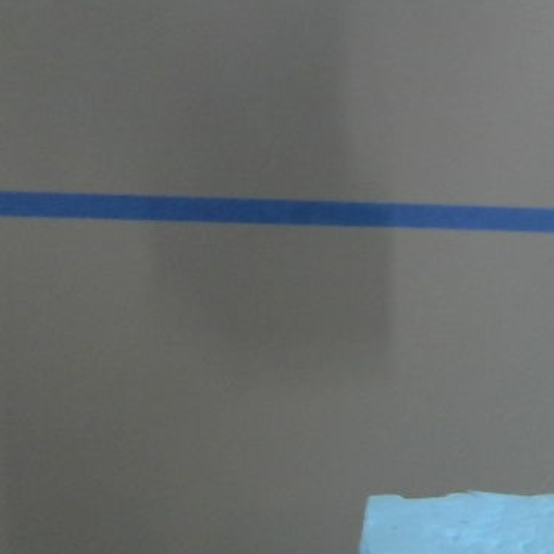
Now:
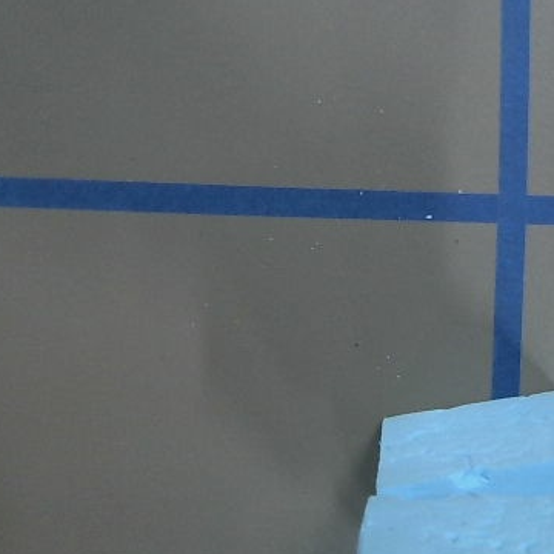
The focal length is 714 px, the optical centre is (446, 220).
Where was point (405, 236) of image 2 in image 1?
out of view
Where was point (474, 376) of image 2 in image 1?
out of view
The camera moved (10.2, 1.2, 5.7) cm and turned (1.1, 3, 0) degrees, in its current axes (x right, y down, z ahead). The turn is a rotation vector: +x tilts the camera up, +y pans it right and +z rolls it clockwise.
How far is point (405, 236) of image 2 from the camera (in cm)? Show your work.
Match in image 1: out of view, so can't triangulate
Depth by eye ~ 24.3 cm
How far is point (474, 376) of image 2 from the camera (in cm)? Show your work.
Match in image 1: out of view, so can't triangulate
Depth by eye ~ 24.7 cm
